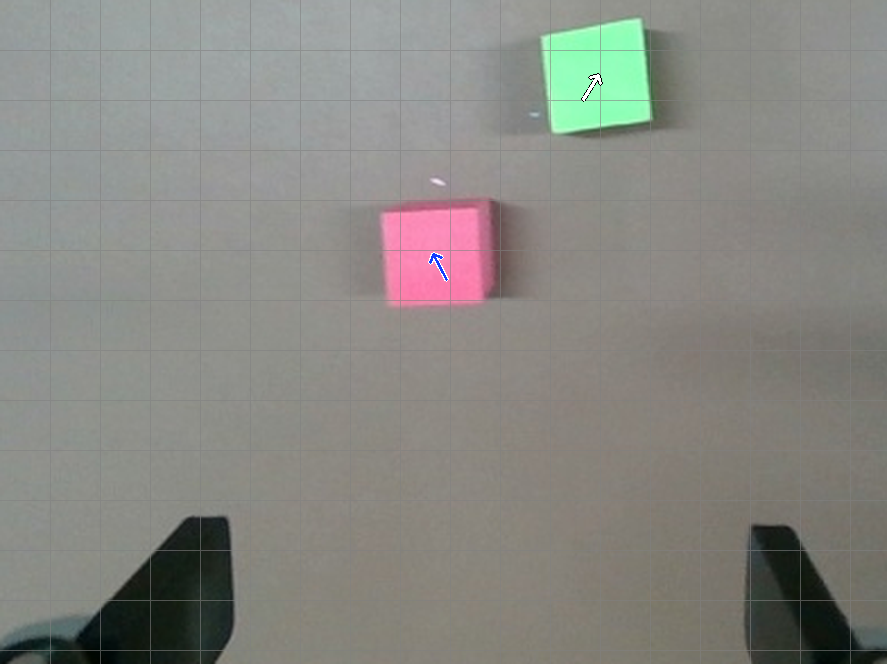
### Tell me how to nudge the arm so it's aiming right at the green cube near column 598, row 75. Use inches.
Jog 1.6 in to the right and 5.0 in up.

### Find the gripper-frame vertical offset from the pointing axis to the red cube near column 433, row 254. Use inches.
Approximately 0.7 in up.

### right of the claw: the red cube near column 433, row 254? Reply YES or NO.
NO

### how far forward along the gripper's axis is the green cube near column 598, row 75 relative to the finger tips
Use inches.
15.0 in in the pointing direction.

